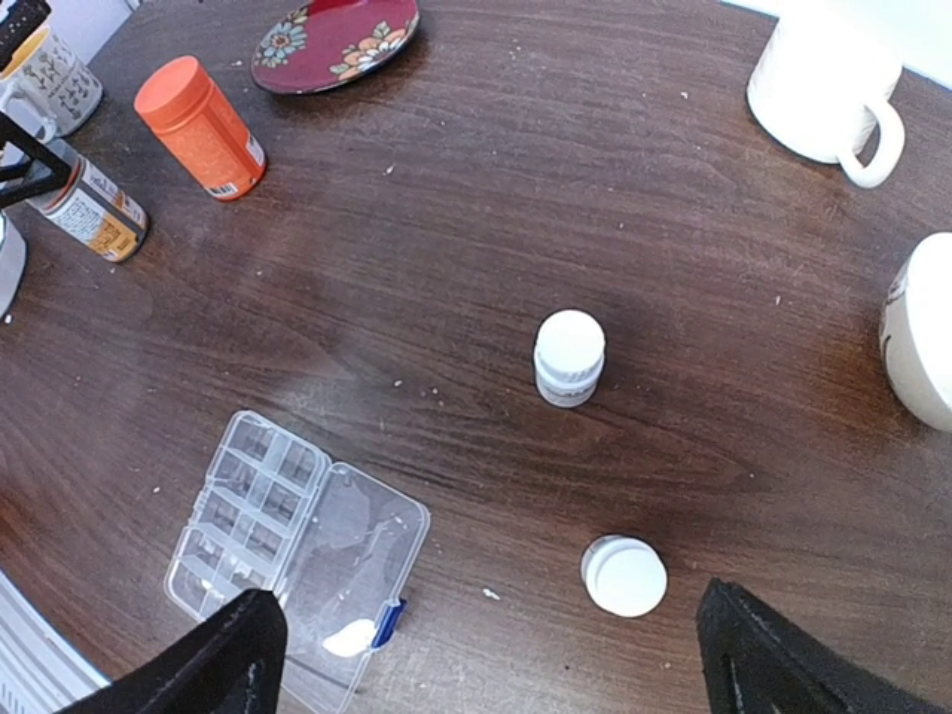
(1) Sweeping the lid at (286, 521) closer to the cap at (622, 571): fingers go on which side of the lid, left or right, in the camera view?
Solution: Left.
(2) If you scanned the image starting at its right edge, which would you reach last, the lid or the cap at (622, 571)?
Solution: The lid.
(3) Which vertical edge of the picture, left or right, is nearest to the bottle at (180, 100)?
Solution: Left.
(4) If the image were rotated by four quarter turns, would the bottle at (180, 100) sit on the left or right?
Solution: Left.
